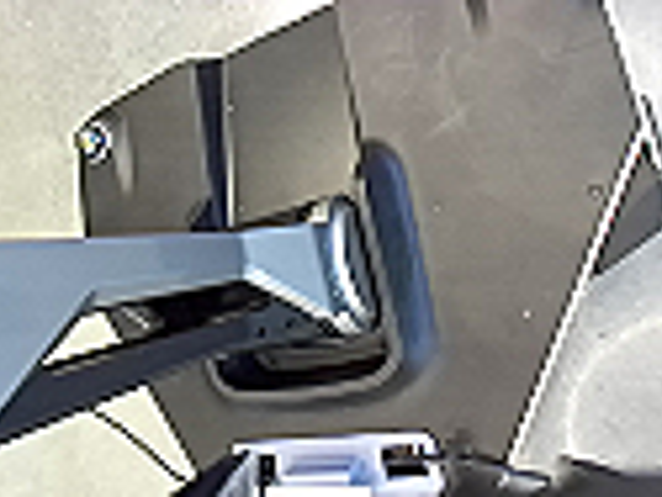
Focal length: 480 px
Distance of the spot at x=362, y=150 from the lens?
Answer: 0.449 meters
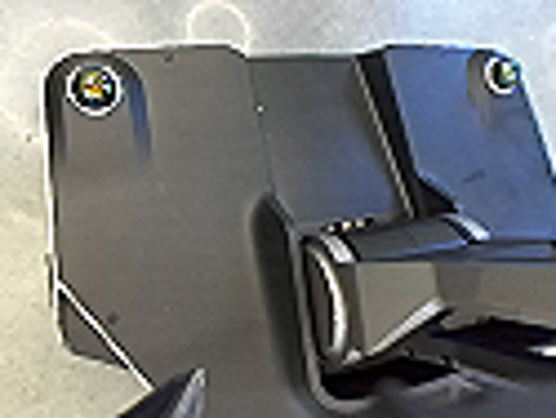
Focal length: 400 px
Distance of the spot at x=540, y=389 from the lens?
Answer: 0.240 meters
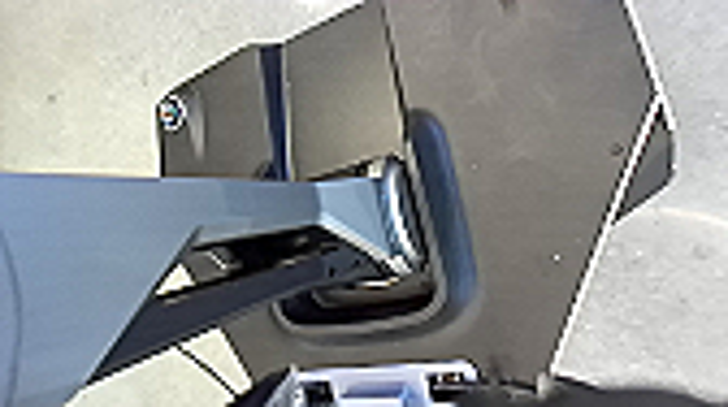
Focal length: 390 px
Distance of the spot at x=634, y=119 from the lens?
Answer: 0.342 meters
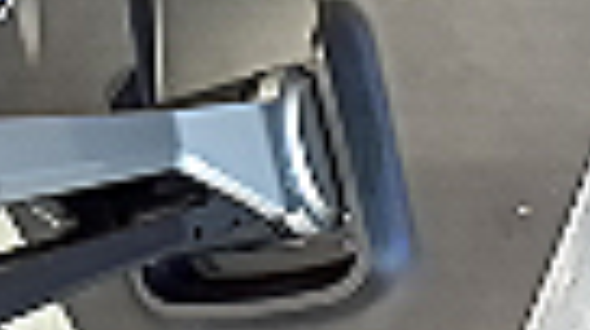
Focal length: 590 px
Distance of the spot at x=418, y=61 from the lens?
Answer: 0.416 meters
